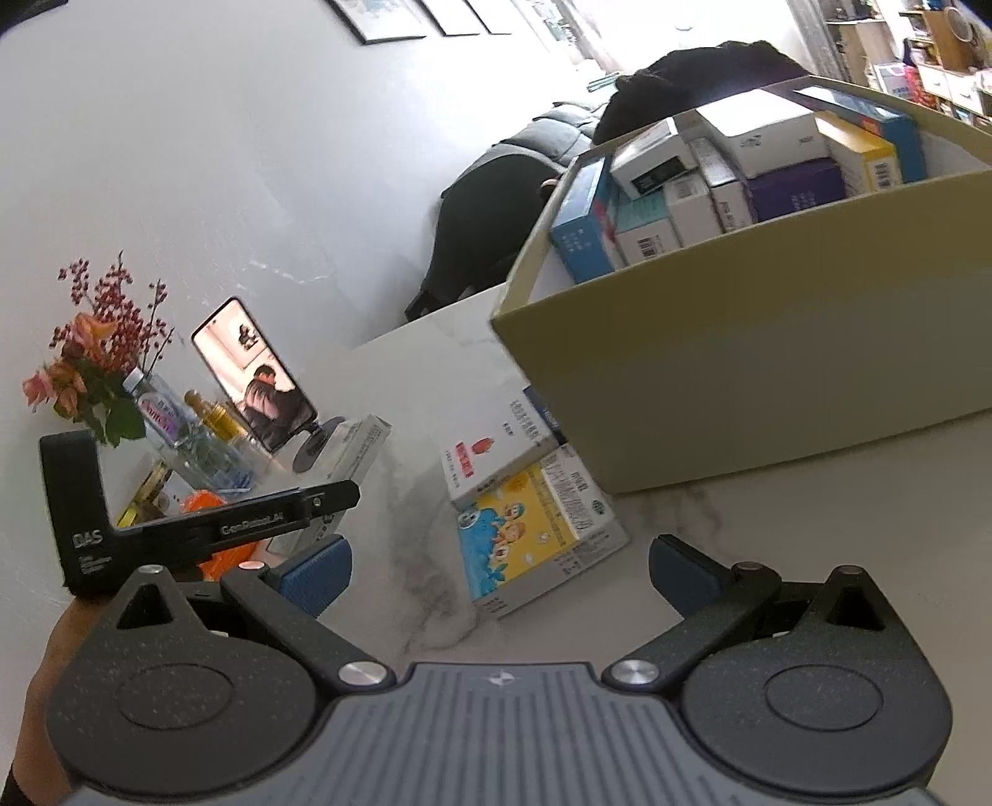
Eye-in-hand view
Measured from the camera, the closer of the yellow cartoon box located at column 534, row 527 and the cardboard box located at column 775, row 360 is the cardboard box.
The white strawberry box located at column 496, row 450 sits 27 centimetres from the camera.
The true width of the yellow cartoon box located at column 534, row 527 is 8 centimetres.
